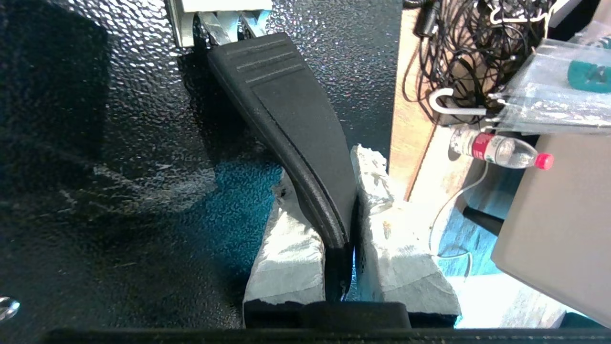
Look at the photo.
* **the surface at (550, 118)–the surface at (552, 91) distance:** 5 cm.
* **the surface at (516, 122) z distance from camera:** 58 cm.
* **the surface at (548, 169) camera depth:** 70 cm.
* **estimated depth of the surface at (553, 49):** 56 cm.
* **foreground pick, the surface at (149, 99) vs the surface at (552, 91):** The surface at (149, 99).
